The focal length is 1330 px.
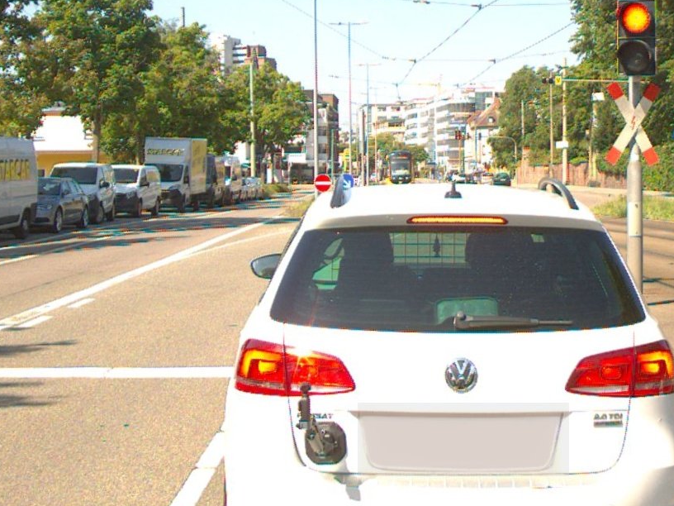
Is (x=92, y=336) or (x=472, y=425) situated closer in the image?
(x=472, y=425)

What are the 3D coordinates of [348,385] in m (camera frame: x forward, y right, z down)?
(4.50, 0.04, 0.42)

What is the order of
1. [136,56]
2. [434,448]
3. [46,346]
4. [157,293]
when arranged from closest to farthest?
[434,448]
[46,346]
[157,293]
[136,56]

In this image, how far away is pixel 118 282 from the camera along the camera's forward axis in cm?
1892

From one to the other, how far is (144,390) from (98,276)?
10.9m

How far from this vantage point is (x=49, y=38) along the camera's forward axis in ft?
152

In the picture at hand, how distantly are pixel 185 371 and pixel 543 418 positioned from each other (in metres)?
6.20

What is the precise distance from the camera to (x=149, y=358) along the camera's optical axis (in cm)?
1114

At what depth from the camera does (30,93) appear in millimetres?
46536

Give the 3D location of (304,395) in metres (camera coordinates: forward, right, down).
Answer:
(4.51, -0.11, 0.45)

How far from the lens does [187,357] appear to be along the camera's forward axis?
36.6 ft

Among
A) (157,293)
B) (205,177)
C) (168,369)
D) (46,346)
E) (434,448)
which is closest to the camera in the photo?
(434,448)

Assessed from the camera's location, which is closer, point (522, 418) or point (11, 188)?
point (522, 418)

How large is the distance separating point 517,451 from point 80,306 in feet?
37.8

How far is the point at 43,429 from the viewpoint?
26.6 feet

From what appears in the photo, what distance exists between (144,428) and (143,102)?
59086 mm

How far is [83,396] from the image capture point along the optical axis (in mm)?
9300

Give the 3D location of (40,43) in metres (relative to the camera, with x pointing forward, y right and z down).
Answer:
(46.81, -10.30, -6.96)

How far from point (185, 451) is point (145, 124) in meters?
59.1

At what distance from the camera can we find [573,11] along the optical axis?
196 feet

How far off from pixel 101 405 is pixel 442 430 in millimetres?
4799

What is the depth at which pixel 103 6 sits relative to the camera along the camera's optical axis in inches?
2187

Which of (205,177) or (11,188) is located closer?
(11,188)
